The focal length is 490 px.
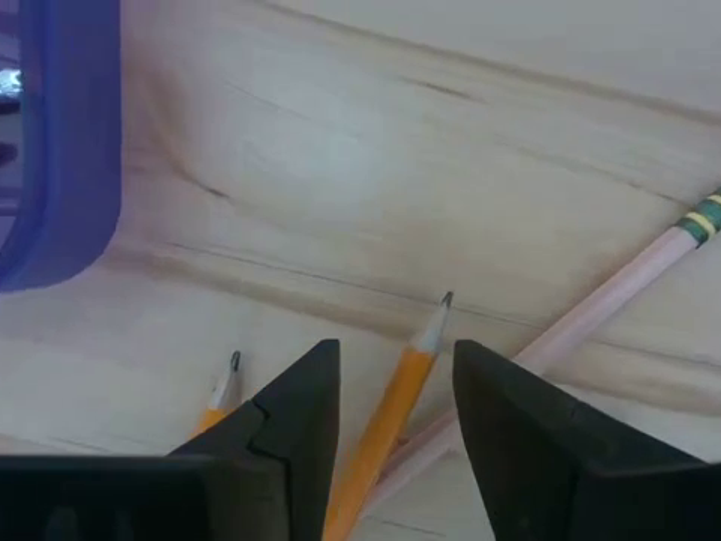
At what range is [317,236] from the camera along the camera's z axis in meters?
0.124

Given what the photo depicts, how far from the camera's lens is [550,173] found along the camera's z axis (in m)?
0.123

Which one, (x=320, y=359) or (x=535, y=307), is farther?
(x=535, y=307)

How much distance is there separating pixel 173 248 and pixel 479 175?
0.081 metres

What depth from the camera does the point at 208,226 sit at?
12.5 cm

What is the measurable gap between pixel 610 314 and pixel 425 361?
4.8cm

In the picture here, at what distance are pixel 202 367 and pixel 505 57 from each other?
0.362ft

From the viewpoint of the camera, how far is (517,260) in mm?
123

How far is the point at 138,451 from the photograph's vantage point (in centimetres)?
12.6

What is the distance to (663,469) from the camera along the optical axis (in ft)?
0.149

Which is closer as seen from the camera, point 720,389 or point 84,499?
point 84,499

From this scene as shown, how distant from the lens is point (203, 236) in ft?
0.410

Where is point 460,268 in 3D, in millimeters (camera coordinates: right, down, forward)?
(25, -1, 123)

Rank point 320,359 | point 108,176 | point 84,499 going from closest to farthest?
1. point 84,499
2. point 320,359
3. point 108,176

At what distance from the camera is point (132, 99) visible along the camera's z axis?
0.125 m

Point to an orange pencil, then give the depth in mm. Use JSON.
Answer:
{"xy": [388, 414], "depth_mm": 121}

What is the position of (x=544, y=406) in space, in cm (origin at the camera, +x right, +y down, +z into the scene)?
(2.7, 2.0, 7.3)

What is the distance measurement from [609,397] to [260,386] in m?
0.088
